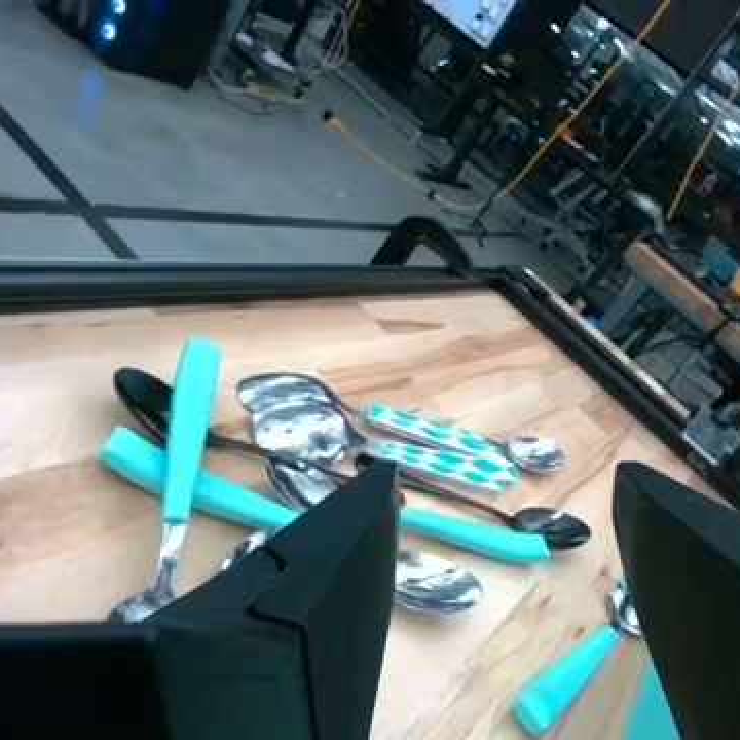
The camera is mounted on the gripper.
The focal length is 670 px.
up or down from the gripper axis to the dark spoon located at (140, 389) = down
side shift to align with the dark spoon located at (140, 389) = left by 15.4 cm
